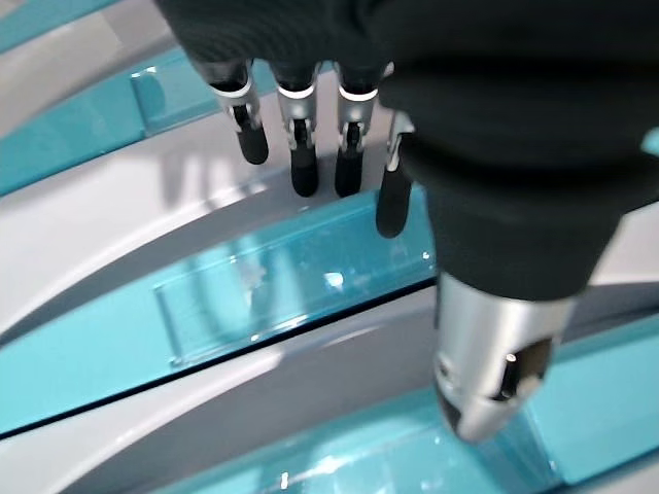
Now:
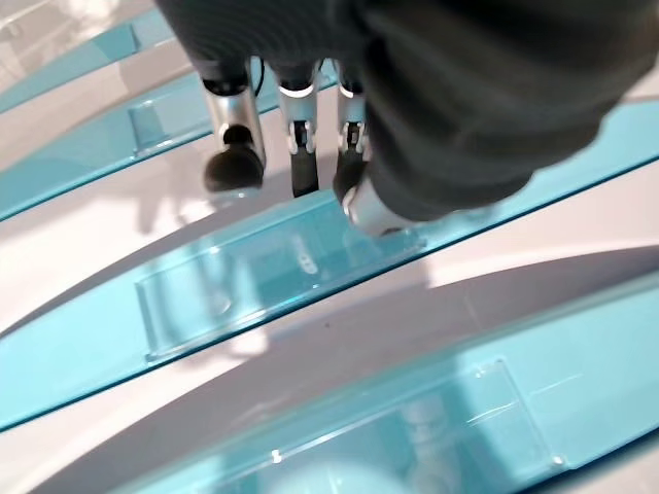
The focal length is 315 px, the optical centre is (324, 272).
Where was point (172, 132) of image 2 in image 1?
[181, 107]
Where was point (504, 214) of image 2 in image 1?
hidden
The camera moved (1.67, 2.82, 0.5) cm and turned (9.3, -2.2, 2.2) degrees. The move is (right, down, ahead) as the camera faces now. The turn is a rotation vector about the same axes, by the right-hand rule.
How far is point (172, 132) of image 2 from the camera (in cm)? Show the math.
Same point in image 1: (181, 107)
Lens distortion: small
Corrected for the turn = (181, 107) rotated by (-9.3, 2.2, -2.2) degrees = (199, 174)
Shift in y = 174 - 132 = 42 px
Pixels from centre = 174 - 272 = -98 px
Depth = (focal length * move down - pixels from centre * move ahead) / shift = (315 * 2.82 - (-98) * 0.5) / 42 = (888.3 - (-49)) / 42 = 937.3 / 42 = 22.3 cm
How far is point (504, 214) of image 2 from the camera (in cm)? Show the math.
Same point in image 1: hidden, so can't triangulate
Depth by eye: about 14.0 cm
